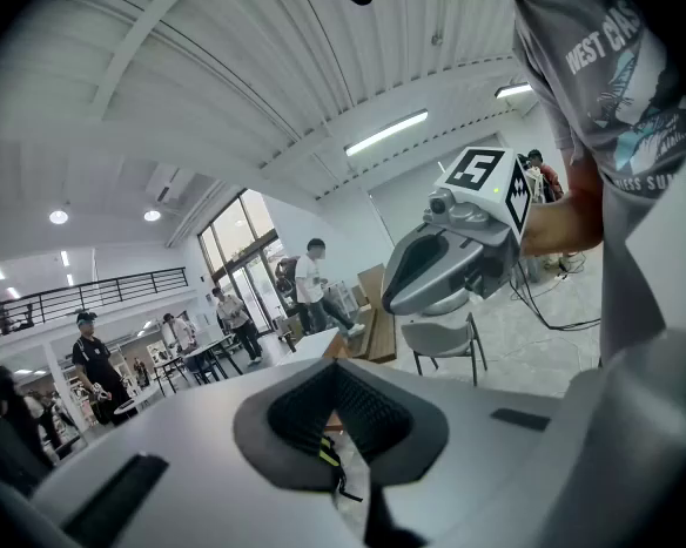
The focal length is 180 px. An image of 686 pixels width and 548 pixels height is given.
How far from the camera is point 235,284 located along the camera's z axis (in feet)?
16.86

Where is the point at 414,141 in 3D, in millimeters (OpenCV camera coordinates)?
(1454, -2664, 2973)

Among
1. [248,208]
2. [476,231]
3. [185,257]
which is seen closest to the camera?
[476,231]

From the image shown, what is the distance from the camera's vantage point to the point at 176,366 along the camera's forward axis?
10.185ft

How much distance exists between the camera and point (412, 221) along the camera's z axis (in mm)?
3571

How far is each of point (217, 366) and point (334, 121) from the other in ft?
13.30

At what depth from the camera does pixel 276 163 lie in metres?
1.93

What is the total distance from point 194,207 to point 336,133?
5138 millimetres

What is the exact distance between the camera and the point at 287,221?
4.11 m

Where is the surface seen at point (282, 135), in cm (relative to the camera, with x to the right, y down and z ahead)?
(-65.8, -156.0, 162.4)

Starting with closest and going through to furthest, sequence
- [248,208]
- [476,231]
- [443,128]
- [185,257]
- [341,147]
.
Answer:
[476,231]
[341,147]
[443,128]
[248,208]
[185,257]

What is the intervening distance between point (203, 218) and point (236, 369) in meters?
5.28

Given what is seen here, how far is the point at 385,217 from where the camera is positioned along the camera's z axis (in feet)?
12.09

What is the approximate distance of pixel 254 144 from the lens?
1546mm

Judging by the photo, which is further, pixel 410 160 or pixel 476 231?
pixel 410 160

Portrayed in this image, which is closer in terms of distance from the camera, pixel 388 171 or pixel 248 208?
pixel 388 171

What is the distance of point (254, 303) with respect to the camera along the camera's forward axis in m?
5.07

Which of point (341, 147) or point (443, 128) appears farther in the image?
point (443, 128)

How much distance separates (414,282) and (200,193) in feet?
20.73

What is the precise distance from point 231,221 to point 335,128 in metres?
4.77

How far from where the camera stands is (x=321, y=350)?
1.29 meters

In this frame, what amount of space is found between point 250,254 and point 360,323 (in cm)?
381.2

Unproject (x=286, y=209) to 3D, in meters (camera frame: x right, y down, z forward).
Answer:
(-1.380, -1.588, 4.061)
